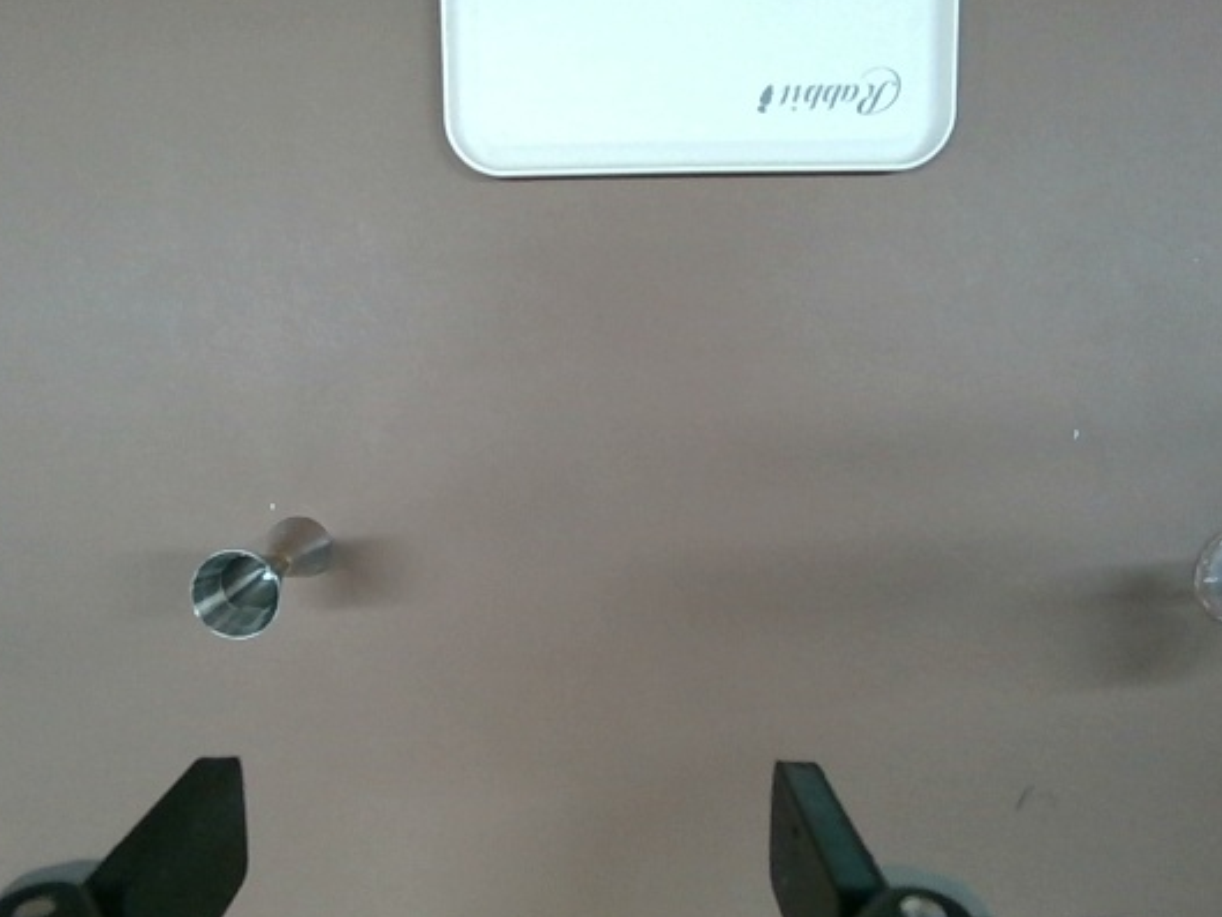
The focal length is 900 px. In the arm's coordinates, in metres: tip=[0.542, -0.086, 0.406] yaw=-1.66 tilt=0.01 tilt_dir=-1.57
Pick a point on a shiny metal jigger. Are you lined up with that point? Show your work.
Shiny metal jigger: pixel (236, 587)
Going straight down, the gripper lands at: (545, 517)
Gap right in the picture ≈ -0.170 m
Gap up in the picture ≈ -0.025 m
Picture right, in the arm's axes = (cos(yaw), sin(yaw)) = (cos(-1.66), sin(-1.66)) = (-0.089, -0.996)
Picture up, in the arm's axes = (-sin(yaw), cos(yaw)) = (0.996, -0.089)
Move = gap right × picture right + gap up × picture up = -0.170 × (-0.089, -0.996) + (-0.025) × (0.996, -0.089) = (-0.010, 0.172) m
Target = tip + move = (0.542, -0.086) + (-0.010, 0.172) = (0.532, 0.086) m
Length of the move = √((-0.010)² + 0.172²) = 0.172 m
Lined up (within 0.02 m)? 0.172 ≥ 0.02, so no
